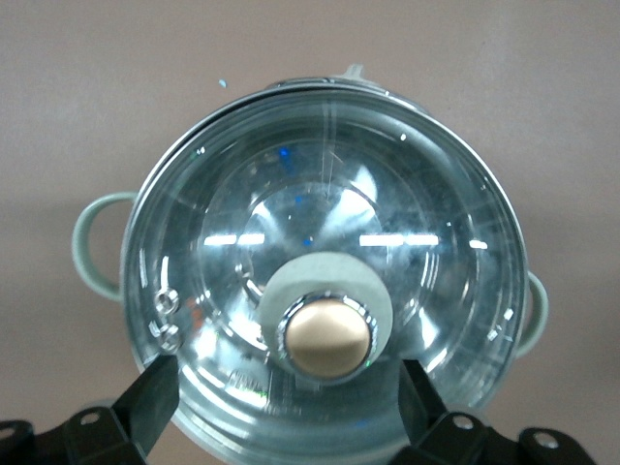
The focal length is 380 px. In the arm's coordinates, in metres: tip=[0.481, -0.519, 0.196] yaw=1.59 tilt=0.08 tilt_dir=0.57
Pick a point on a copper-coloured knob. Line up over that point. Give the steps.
Copper-coloured knob: at (327, 334)
Spot straight below the gripper: (289, 366)
Offset right in the image ~ 0.018 m
Offset up in the image ~ 0.016 m
Image right, in the arm's axes = (cos(yaw), sin(yaw)) = (cos(1.59), sin(1.59)) = (-0.019, 1.000)
Image up, in the arm's axes = (-sin(yaw), cos(yaw)) = (-1.000, -0.019)
Move = offset right * image right + offset up * image up = 0.018 * (-0.019, 1.000) + 0.016 * (-1.000, -0.019) = (-0.016, 0.018) m
Goal = tip + move = (0.481, -0.519) + (-0.016, 0.018) = (0.465, -0.501) m
Distance to move = sqrt((-0.016)**2 + 0.018**2) = 0.024 m
Already lined up (within 0.02 m)? 0.024 >= 0.02, so no
